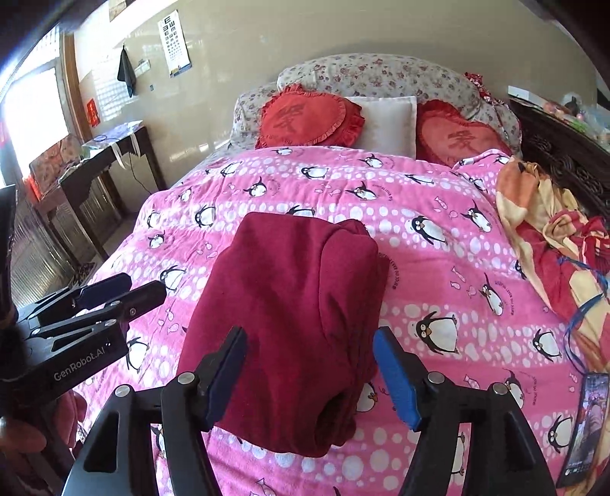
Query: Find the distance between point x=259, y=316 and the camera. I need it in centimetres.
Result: about 19.9 cm
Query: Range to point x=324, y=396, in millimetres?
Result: about 143 mm
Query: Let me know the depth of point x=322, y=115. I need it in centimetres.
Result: about 64.7 cm
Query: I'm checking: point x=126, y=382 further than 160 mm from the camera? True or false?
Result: true
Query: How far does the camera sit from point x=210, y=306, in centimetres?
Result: about 21.5 cm
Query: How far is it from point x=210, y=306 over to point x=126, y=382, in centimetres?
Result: about 18.8 cm
